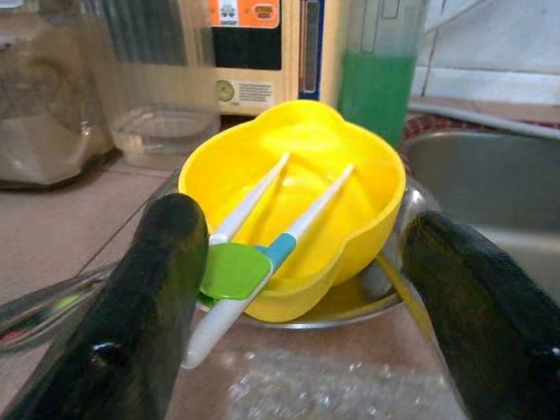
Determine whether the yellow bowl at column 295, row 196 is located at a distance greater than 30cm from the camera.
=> nope
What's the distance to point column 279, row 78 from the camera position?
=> about 30.6cm
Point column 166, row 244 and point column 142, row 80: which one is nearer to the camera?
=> point column 166, row 244
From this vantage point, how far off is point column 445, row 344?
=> about 7.9cm
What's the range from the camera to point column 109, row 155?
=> about 29.8cm
